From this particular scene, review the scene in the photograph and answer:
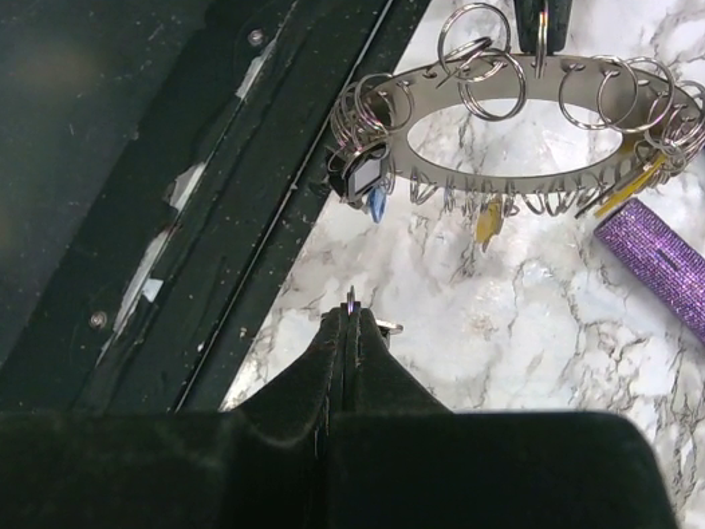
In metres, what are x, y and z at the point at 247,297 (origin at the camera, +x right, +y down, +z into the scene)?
(-0.075, 0.024, 0.381)

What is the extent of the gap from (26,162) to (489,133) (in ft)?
1.141

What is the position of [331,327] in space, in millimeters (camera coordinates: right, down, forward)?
(-5, 15, 130)

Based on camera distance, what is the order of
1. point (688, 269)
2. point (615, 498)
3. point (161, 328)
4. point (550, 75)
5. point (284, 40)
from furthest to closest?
point (284, 40), point (161, 328), point (688, 269), point (550, 75), point (615, 498)

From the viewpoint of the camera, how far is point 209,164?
39.3 cm

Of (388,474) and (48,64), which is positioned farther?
(48,64)

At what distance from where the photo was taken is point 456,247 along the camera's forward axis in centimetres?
37.5

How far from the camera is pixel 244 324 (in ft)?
1.238

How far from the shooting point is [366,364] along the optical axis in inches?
3.97

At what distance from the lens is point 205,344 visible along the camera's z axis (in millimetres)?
376

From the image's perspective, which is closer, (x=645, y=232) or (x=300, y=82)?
(x=645, y=232)

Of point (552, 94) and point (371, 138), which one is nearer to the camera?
point (552, 94)

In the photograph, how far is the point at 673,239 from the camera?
333 mm

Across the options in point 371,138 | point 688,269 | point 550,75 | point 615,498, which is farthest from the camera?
point 688,269

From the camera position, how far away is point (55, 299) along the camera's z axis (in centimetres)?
38.0

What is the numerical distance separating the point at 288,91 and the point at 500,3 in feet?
0.594

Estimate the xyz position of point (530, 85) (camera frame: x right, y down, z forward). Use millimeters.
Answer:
(55, -55, 158)

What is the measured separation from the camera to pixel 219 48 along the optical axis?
40.4 cm

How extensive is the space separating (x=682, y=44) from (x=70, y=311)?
50.0 cm

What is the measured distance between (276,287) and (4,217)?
0.208 meters

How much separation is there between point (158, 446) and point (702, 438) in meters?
0.416

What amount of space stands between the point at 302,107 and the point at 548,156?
188mm

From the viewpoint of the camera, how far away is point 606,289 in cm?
36.5
